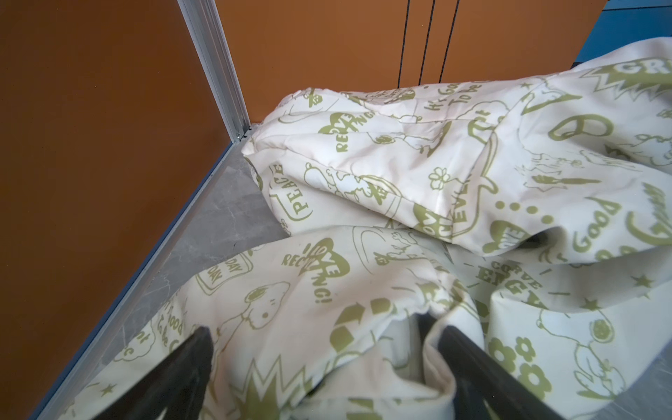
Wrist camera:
### How far do I need to slide sideways to line up with the cream printed cloth seen at 363,174? [cm]
right 2.3 cm

### Approach-axis distance from fingertips to the cream printed cloth seen at 363,174, please. [cm]
approximately 9.2 cm

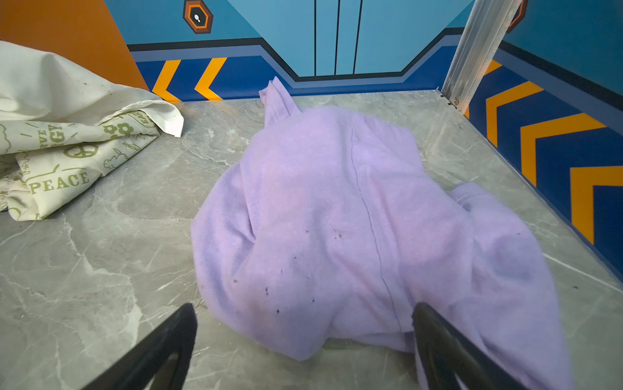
### How far do I need to slide sideways to line up with the plain white cloth seen at 51,91? [cm]
left 27.2 cm

### Approach-axis distance from fingertips to the lavender cloth seen at 336,202, please. [cm]
approximately 6.5 cm

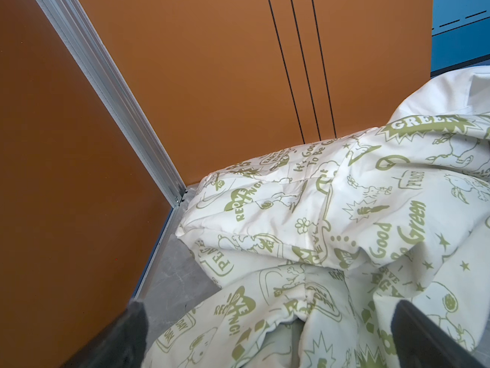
### How far do I need to slide sideways to line up with the printed cloth seen at 349,203? [cm]
right 6.7 cm

### Approach-axis distance from fingertips to the printed cloth seen at 349,203, please. [cm]
approximately 12.7 cm

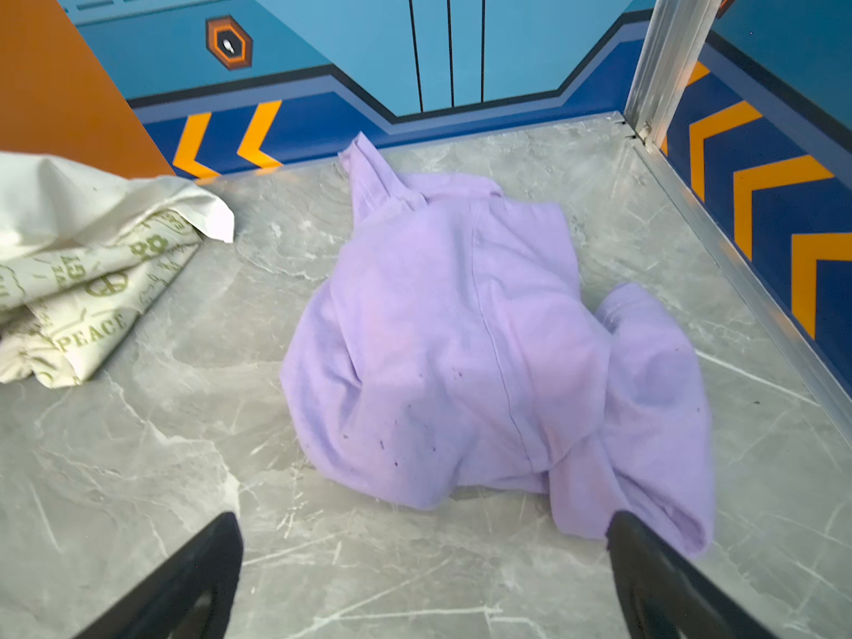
### How far do I need to slide sideways to line up with the lavender cloth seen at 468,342? [cm]
right 2.6 cm

### Approach-axis distance from fingertips to the lavender cloth, please. [cm]
approximately 11.7 cm

